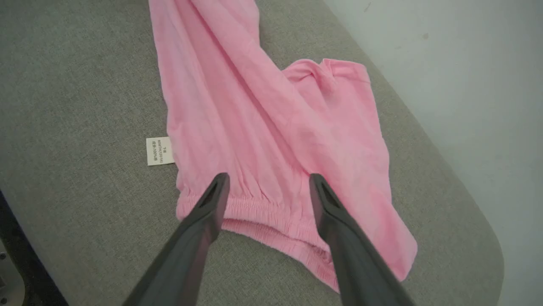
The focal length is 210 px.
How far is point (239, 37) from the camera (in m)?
0.22
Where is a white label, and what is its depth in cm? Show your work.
Pixel: (159, 145)
Endpoints: (158, 137), (160, 164)
Size in the image = √((160 − 158)² + (164 − 137)²) = 27 px
Real size ≈ 2.5 cm
Depth = focal length × real size ÷ size in the image = 210 × 2.5 ÷ 27 = 19.4 cm
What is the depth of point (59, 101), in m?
0.18
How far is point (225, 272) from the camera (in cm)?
18.4
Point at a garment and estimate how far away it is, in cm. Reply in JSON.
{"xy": [268, 124], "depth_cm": 22.0}
